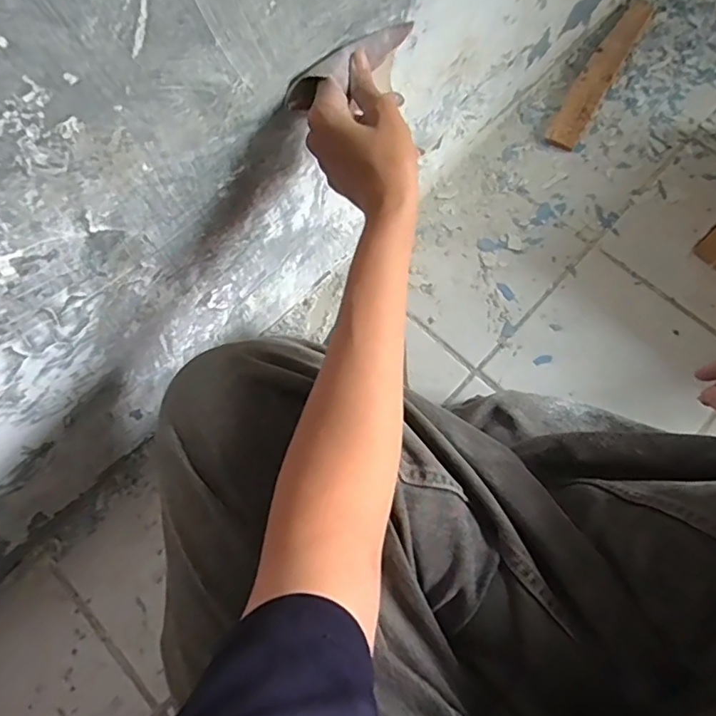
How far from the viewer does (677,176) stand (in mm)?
616

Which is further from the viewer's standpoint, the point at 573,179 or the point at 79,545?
the point at 573,179

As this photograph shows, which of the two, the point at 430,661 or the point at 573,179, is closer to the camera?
the point at 430,661

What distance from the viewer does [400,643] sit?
0.369 m

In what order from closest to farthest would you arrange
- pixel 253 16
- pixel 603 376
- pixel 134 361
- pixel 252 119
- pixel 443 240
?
1. pixel 253 16
2. pixel 252 119
3. pixel 134 361
4. pixel 603 376
5. pixel 443 240

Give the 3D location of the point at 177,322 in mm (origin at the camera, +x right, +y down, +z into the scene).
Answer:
(-145, -31, 462)

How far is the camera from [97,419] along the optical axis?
1.583ft

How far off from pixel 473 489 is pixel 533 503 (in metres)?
0.045

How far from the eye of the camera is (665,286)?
1.888 ft

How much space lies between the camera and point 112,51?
25.6 cm

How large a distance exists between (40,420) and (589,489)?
1.346ft

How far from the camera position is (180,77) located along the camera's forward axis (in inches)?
11.52

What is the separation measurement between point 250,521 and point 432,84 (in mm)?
399

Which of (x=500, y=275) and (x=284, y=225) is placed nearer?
(x=284, y=225)

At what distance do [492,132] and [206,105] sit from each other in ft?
1.465

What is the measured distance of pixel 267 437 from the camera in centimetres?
35.3

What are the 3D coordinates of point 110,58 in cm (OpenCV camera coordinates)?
(-11.5, -14.1, 25.7)

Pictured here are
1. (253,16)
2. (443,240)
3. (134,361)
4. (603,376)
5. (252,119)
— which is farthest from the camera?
(443,240)

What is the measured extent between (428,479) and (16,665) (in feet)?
1.372

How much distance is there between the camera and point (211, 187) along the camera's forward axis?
0.377 meters

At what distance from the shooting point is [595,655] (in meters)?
0.366

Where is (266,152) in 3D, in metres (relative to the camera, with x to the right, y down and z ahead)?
(-0.065, -0.147, 0.389)

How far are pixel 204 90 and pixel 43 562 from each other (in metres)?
0.462
